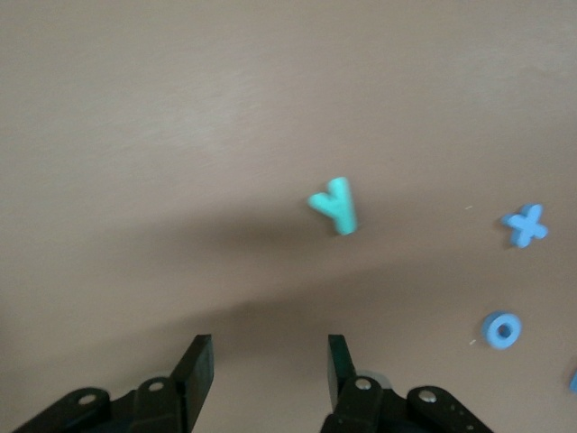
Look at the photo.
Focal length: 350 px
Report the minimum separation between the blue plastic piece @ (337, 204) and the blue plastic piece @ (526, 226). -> 105 mm
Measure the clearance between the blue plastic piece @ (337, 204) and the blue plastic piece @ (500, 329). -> 121 mm
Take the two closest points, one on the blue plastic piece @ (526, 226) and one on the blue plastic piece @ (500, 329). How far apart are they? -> 47 mm
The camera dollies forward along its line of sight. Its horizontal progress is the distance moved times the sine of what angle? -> 11 deg
